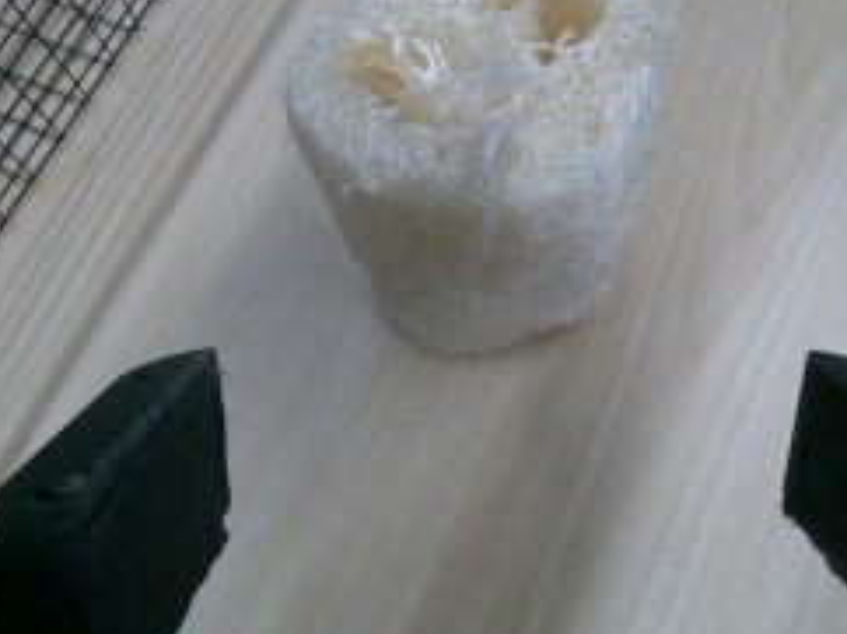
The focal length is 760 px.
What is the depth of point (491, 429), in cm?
18.1
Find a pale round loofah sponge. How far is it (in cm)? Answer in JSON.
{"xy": [474, 75], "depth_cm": 11.8}
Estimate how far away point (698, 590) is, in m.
0.169
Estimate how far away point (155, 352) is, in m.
0.190
